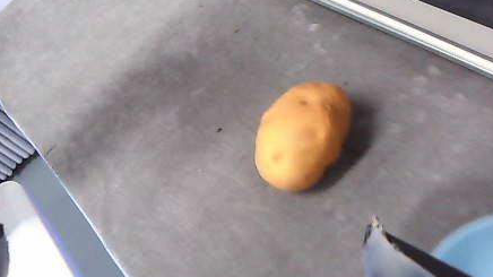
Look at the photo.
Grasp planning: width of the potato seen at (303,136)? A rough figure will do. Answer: I'd say 7 cm.
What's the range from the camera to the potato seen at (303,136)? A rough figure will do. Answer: It's 38 cm away.
